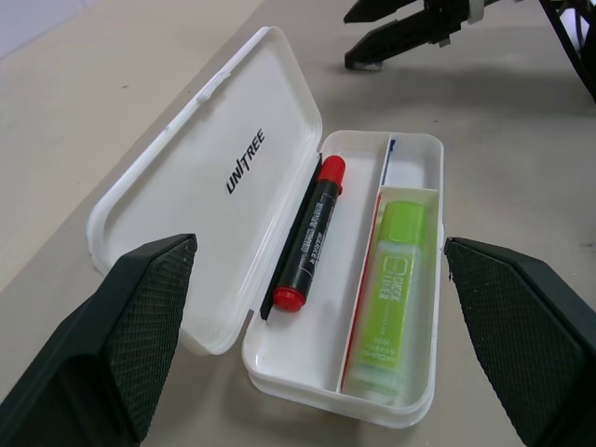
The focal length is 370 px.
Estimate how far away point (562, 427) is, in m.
0.061
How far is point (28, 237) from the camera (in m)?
0.274
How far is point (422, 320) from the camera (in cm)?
17.0
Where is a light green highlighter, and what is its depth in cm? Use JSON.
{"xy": [375, 374], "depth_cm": 15.3}
